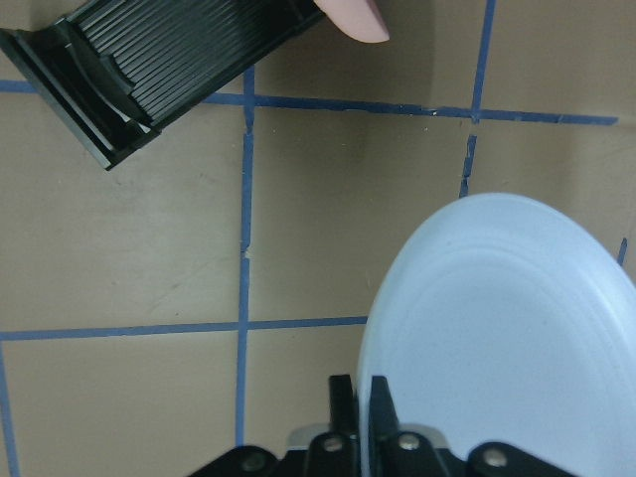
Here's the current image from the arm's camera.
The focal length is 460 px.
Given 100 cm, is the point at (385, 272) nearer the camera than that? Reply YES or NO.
YES
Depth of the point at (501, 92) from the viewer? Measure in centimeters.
Looks like 47.1 cm.
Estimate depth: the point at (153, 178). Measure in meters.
The depth is 0.436 m.
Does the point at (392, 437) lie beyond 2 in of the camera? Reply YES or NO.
YES
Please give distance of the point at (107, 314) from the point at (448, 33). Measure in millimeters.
Somewhere around 438 mm.
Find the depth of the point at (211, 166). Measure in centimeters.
Somewhere near 44.2 cm.
